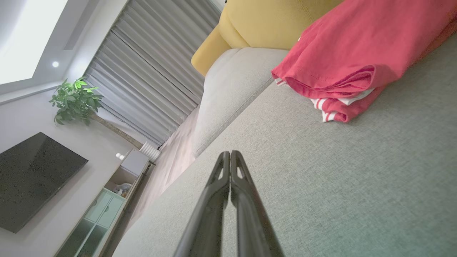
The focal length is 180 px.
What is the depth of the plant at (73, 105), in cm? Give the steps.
Physical size ~ 69.7 cm
Endpoints: (60, 124), (85, 88)
Size in pixels = sqrt((85 - 60)**2 + (124 - 88)**2) = 44 px
Depth = focal length * physical size / size in pixels = 180 * 69.7 / 44 = 285.1 cm
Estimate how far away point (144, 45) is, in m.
3.17
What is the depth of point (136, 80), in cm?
343.7
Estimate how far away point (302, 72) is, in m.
0.21
